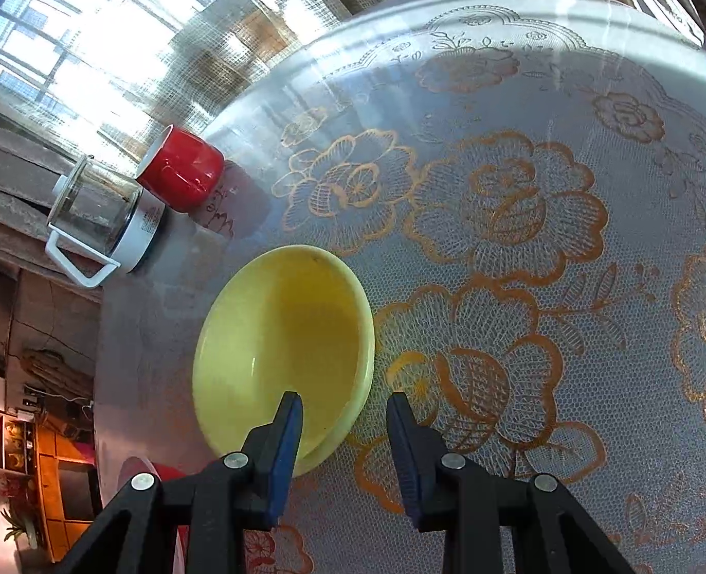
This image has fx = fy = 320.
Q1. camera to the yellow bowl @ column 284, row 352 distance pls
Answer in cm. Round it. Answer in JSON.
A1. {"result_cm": 17}

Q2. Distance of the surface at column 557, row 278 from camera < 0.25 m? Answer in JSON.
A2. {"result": true}

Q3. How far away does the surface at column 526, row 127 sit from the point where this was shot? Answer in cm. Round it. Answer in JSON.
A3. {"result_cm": 16}

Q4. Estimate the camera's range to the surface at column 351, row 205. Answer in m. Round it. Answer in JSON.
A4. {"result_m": 0.20}

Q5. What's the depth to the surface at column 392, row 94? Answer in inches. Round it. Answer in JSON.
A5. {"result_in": 9}

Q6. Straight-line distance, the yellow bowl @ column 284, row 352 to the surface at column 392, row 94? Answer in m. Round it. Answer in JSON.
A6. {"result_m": 0.22}

